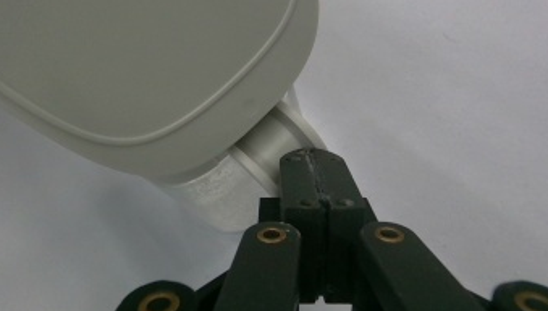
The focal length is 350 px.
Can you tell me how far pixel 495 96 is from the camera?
0.603ft

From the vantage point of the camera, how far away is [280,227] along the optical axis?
0.249ft

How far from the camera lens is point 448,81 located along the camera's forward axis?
19.5 cm

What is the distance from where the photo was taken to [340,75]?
21.5cm

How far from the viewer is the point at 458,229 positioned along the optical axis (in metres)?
0.158

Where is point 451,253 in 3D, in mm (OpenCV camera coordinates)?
(80, 44, 154)

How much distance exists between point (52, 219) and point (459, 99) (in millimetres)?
251

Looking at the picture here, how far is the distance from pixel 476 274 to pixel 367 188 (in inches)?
2.37

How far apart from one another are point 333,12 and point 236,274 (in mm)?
222

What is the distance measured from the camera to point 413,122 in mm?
189

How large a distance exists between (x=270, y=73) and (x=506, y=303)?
0.069 metres

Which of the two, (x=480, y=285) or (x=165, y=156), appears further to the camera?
(x=480, y=285)

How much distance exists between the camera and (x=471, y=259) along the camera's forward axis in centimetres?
15.1

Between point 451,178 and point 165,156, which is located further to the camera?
point 451,178

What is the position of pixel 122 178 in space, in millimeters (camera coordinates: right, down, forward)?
(-95, 15, 220)

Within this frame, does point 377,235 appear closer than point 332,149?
Yes

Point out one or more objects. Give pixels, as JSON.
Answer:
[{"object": "lid", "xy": [123, 51]}]

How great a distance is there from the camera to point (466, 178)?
16.7 cm
